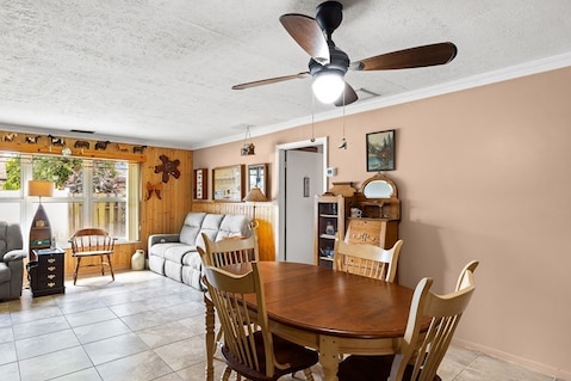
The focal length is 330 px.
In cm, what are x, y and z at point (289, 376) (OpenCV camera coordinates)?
(2, 141, 249)

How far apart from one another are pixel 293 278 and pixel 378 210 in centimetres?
173

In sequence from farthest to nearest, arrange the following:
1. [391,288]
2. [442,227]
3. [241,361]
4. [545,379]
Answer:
[442,227] → [545,379] → [391,288] → [241,361]

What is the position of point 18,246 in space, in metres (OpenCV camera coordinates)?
(-3.65, 0.76, 4.25)

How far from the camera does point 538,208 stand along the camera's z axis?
2766mm

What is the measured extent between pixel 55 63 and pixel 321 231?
9.78 ft

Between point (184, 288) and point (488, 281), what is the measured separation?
367 centimetres

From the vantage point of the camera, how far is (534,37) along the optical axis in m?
2.42

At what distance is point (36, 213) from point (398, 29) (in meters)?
5.19

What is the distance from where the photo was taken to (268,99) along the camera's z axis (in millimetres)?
3708

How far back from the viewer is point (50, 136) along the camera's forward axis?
5017 millimetres

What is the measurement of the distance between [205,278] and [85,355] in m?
1.70

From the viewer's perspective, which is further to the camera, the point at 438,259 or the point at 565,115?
the point at 438,259

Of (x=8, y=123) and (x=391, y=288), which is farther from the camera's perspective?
(x=8, y=123)

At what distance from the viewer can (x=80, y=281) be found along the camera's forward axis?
16.1 ft

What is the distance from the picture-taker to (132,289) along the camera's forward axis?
4.53 metres

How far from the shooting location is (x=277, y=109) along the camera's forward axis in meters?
4.11

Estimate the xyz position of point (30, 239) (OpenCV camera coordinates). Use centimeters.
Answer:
(-370, 71, 452)

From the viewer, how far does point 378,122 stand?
12.3 feet

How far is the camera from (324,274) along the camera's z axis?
238cm

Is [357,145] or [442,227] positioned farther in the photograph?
[357,145]

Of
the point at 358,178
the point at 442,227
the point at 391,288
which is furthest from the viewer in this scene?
the point at 358,178

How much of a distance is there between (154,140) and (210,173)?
119 centimetres
